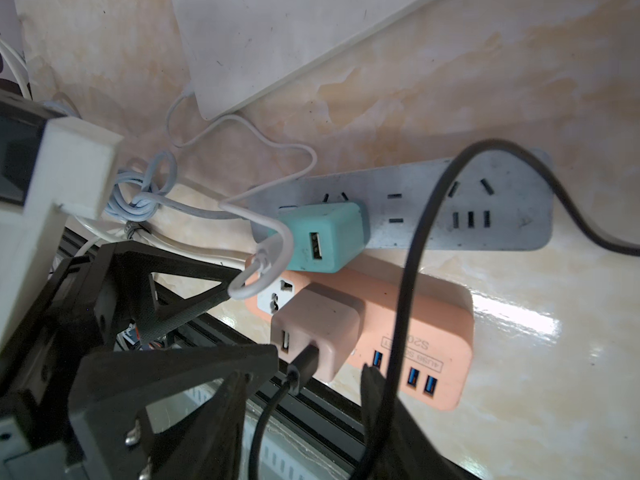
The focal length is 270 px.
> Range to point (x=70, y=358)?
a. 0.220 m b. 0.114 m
b. 0.114 m
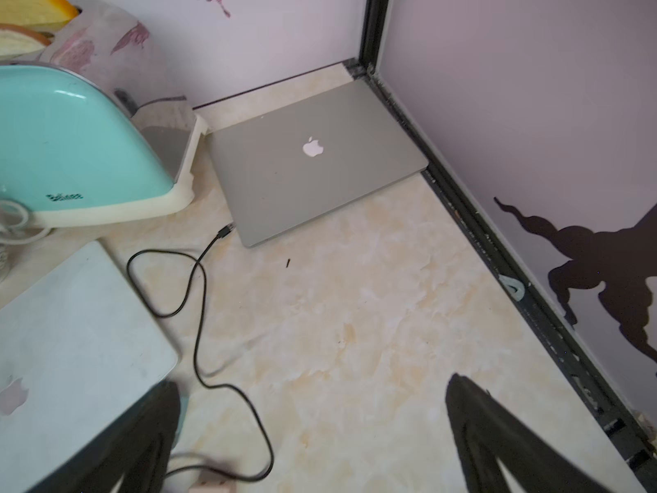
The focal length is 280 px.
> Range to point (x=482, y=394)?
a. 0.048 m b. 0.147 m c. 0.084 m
c. 0.084 m
